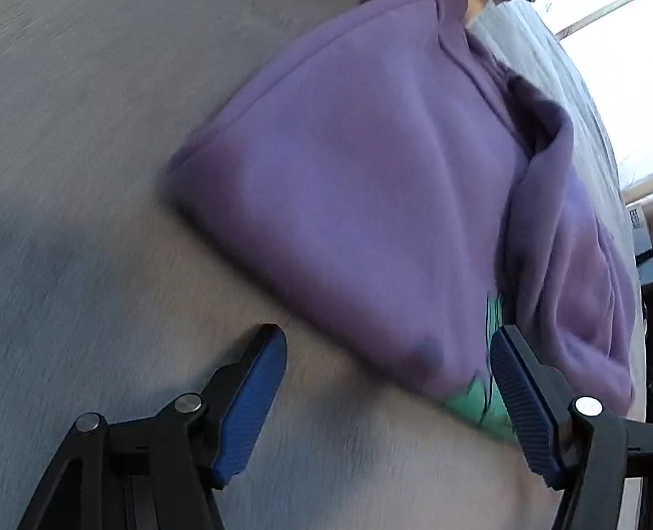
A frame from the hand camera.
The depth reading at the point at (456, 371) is 14.3 cm.
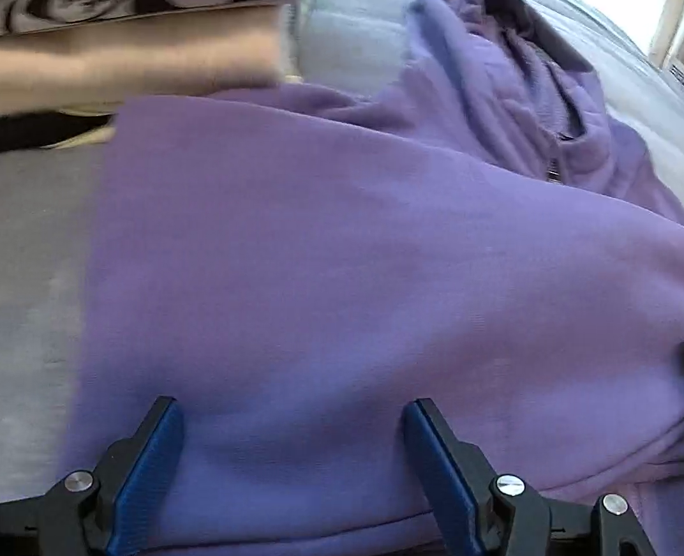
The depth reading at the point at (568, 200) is 17.1 cm.
